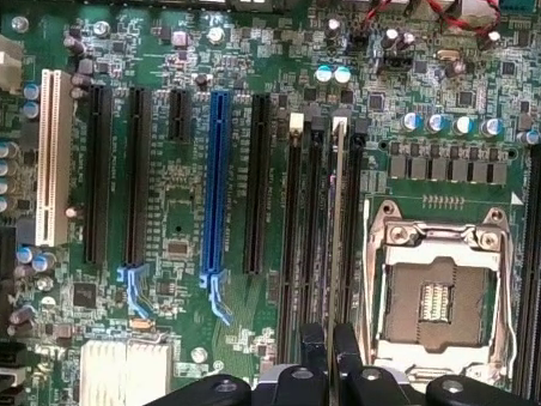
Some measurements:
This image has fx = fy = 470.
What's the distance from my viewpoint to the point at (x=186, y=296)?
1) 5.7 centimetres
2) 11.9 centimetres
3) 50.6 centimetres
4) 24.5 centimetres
4)
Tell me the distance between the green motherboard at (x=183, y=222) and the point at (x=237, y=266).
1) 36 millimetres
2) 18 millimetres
1)
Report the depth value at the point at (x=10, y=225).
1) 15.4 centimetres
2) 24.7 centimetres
2)
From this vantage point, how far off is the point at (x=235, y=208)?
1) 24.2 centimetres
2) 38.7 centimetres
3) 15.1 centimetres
1)
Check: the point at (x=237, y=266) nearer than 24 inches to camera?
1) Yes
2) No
1)
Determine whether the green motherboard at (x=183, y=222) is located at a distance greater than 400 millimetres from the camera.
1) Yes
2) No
2)
